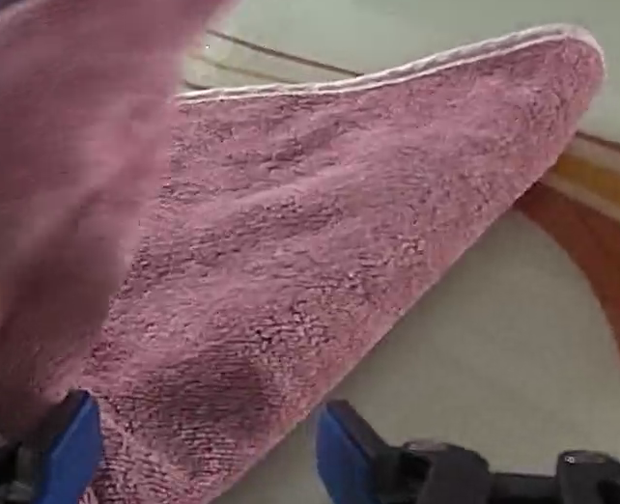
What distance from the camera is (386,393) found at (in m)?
0.207

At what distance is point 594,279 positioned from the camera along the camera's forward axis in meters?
0.229

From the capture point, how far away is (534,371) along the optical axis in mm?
208

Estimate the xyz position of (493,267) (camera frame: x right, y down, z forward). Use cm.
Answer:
(6.1, 0.5, 23.6)

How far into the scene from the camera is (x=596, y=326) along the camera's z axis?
0.217 m

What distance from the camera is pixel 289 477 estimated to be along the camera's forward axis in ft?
0.608

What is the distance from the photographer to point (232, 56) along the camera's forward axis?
0.339 m

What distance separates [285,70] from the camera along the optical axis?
12.83 inches

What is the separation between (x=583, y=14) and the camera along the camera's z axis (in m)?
0.347

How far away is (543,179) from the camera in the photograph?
0.861 feet
